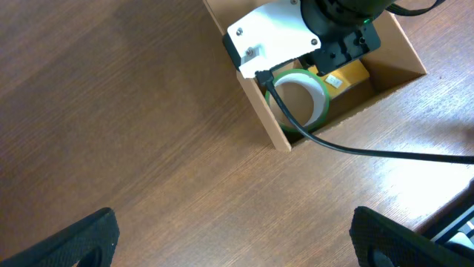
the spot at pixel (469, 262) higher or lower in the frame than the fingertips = lower
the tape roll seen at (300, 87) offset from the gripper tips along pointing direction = 288 millimeters
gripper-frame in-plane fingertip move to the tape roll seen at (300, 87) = right 95 millimeters; down 25 millimeters
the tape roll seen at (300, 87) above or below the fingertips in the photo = above
